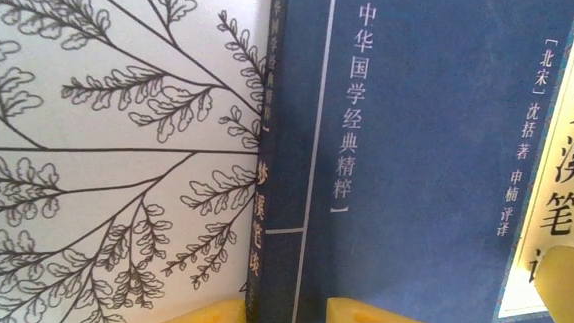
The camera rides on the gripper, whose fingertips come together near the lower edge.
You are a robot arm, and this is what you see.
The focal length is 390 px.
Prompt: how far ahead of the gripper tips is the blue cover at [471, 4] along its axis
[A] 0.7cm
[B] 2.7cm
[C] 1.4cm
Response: B

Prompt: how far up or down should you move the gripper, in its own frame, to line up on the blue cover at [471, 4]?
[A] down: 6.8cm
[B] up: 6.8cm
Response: B

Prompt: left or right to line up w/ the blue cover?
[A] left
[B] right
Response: B

